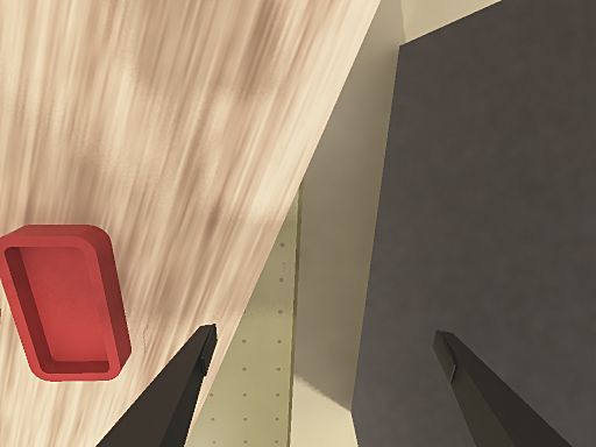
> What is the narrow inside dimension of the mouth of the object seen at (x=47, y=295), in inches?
1.3
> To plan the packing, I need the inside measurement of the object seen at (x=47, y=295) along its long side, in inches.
2.6
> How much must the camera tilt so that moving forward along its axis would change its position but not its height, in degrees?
69
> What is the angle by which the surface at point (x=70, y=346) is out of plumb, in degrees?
90
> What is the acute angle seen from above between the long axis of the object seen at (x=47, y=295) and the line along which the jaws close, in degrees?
90
